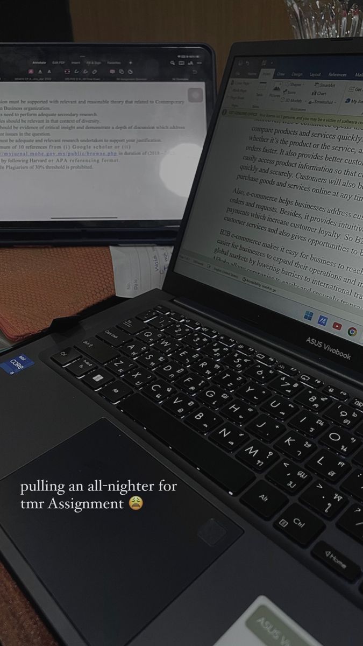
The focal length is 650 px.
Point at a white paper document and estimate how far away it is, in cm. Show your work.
Position in the image: (139, 268)
Endpoints: (114, 280), (171, 253)
Size in the image = √((171 - 114)² + (280 - 253)²) = 63 px
Real size ≈ 5.6 cm
Depth = focal length × real size / size in the image = 650 × 5.6 / 63 = 57.8 cm
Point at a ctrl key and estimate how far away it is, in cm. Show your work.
Position in the image: (299, 524)
Endpoints: (279, 517), (320, 533)
Size in the image = √((320 - 279)² + (533 - 517)²) = 44 px
Real size ≈ 2.2 cm
Depth = focal length × real size / size in the image = 650 × 2.2 / 44 = 32.5 cm
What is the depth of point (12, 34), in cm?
71.4
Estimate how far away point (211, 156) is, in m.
0.502
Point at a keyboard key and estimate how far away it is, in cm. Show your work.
Position in the image: (189, 443)
Endpoints: (124, 400), (247, 485)
Size in the image = √((247 - 124)² + (485 - 400)²) = 150 px
Real size ≈ 8.7 cm
Depth = focal length × real size / size in the image = 650 × 8.7 / 150 = 37.7 cm
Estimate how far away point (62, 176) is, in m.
0.603
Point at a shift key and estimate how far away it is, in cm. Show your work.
Position in the image: (97, 350)
Endpoints: (78, 343), (115, 357)
Size in the image = √((115 - 78)² + (357 - 343)²) = 40 px
Real size ≈ 2.8 cm
Depth = focal length × real size / size in the image = 650 × 2.8 / 40 = 45.5 cm
